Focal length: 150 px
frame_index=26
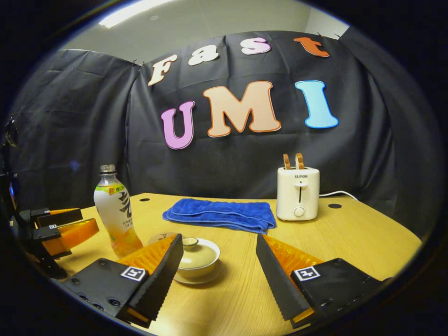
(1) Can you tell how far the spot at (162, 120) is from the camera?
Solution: about 99 centimetres
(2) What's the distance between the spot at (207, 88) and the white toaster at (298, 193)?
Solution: about 84 centimetres
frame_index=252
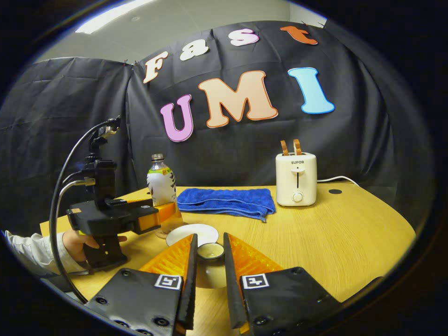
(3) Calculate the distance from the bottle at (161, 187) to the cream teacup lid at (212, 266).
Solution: about 23 centimetres
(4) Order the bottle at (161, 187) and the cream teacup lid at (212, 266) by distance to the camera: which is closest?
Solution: the cream teacup lid
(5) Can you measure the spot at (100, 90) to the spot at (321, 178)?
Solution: about 187 centimetres
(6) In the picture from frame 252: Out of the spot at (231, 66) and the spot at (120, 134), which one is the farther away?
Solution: the spot at (120, 134)
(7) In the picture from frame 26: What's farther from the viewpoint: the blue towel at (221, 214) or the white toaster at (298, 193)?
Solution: the blue towel
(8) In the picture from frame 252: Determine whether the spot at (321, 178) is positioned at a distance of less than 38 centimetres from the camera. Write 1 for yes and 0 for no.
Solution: 0
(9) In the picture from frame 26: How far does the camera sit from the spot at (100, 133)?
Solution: about 92 centimetres
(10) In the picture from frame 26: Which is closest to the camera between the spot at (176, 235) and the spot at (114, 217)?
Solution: the spot at (176, 235)
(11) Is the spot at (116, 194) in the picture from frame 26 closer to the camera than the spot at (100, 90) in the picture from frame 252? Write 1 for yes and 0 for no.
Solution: 1
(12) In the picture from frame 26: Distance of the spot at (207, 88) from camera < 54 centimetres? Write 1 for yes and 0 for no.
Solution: 0
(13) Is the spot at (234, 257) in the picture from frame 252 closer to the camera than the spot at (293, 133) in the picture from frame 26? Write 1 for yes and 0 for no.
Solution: 1
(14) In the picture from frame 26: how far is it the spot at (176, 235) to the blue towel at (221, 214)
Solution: about 31 centimetres
